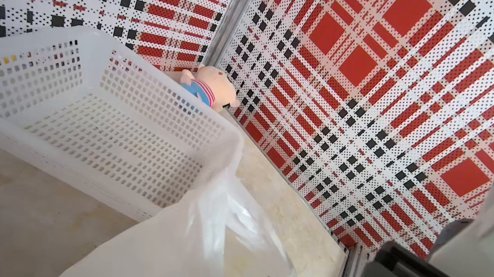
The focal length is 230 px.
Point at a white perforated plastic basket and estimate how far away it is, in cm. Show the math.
Location: (64, 98)
Opposite edges: (52, 174), (122, 45)
Apparent span = √((122 - 52)² + (174 - 45)²) = 147 px
True span ≈ 25.7 cm
Distance = focal length · true span / apparent span = 230 · 25.7 / 147 = 40.2 cm
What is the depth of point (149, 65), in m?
0.454
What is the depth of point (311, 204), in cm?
77.4
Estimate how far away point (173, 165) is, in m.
0.480
